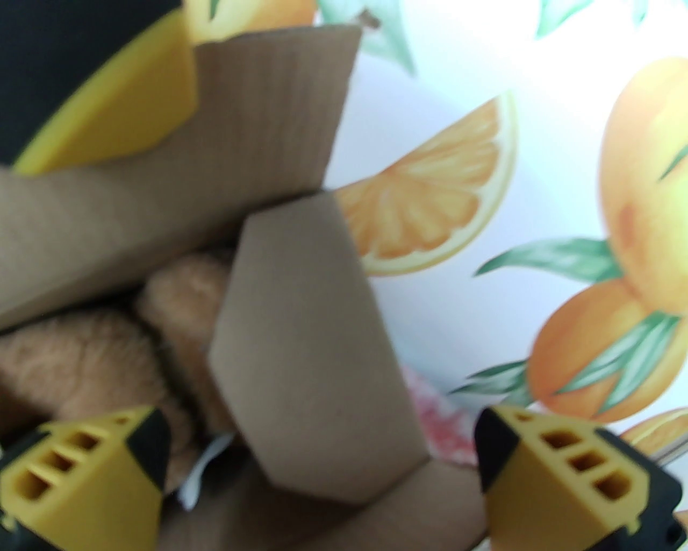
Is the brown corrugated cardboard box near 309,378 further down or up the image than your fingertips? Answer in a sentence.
The brown corrugated cardboard box near 309,378 is further up in the image.

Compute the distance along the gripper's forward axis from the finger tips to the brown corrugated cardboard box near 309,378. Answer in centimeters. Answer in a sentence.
The fingertips would come level with the brown corrugated cardboard box near 309,378 after a forward move of 2.9 centimeters.

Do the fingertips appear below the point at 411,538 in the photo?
No.

